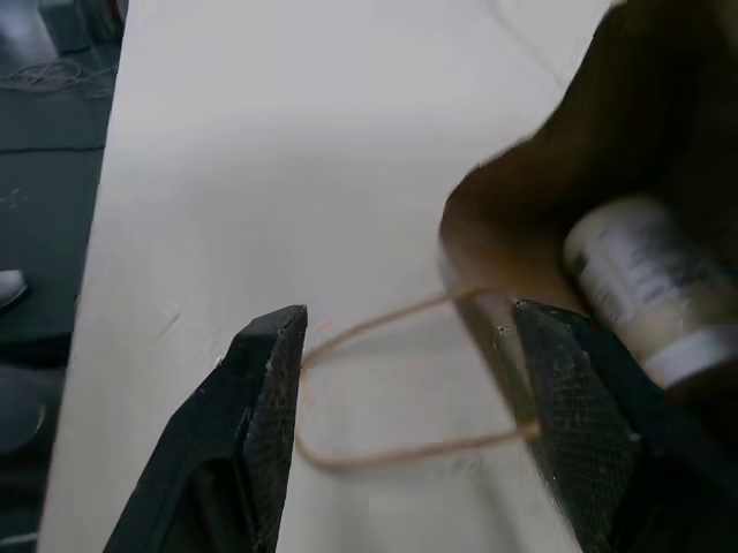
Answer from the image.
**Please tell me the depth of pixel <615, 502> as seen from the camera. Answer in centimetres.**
6 cm

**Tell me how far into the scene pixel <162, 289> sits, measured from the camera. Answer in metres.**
0.23 m

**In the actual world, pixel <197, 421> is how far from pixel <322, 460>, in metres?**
0.13 m

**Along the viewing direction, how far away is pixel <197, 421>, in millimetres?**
64 mm

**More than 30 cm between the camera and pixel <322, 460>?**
Nope

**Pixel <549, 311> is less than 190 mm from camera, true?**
Yep

